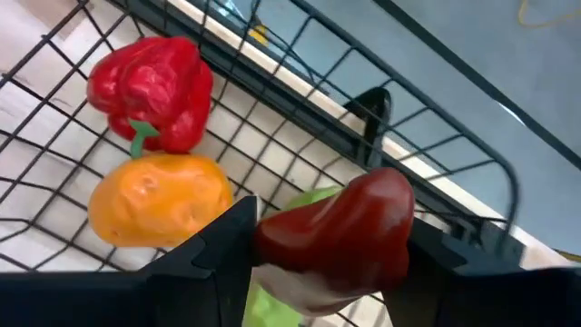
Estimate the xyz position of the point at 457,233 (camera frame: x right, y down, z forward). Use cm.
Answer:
(17.3, 7.4, 30.2)

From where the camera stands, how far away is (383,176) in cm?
7.1

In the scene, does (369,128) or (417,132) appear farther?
(417,132)

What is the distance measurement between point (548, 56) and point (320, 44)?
1.488m

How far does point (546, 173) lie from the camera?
5.176 ft

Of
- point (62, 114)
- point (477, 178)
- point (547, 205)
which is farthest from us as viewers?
point (547, 205)

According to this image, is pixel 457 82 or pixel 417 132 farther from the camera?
pixel 457 82

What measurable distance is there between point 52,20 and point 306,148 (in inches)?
9.11

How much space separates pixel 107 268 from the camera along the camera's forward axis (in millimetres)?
220

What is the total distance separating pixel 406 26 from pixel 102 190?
1.581 metres

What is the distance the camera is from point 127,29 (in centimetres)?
24.7

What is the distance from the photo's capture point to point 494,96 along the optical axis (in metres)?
1.541

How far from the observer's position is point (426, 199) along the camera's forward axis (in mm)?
292

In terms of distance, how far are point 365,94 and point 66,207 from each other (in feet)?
0.880

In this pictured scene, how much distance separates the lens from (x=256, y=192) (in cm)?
26.0

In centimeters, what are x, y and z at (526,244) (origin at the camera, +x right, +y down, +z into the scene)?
(26.8, 9.4, 33.1)

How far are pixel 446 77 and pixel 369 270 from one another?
1.651 meters

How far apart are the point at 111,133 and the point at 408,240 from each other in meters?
0.238

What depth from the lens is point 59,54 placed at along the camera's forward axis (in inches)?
9.04

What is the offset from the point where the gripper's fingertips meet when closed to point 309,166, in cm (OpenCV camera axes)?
(0.8, -1.4, 17.0)

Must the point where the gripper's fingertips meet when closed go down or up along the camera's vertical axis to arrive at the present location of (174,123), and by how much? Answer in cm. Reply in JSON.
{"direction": "up", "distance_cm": 4.3}

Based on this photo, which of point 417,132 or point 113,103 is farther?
point 417,132

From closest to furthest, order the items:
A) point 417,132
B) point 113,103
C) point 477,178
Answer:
point 113,103 → point 417,132 → point 477,178

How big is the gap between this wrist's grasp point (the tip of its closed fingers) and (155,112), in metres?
0.125

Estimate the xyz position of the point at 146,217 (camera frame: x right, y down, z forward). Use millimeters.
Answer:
(-88, 34, 180)

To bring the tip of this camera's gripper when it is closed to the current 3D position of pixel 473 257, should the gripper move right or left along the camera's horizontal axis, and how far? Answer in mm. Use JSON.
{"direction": "right", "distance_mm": 29}

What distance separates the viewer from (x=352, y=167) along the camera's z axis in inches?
11.41
